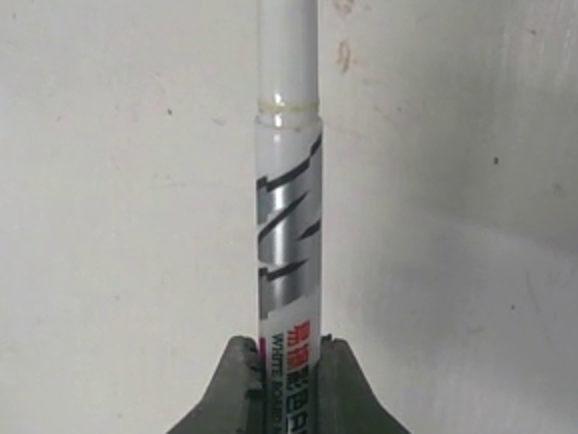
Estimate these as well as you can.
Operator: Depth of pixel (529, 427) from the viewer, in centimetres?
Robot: It's roughly 16.2cm from the lens.
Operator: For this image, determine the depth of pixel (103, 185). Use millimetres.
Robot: The depth is 234mm.
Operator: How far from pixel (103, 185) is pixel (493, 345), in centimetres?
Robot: roughly 12.7cm
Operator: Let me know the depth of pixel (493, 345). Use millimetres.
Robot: 164mm or so.
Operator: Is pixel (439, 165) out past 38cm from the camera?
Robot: No.
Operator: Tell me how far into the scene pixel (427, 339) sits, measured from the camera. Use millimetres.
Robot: That's 174mm.
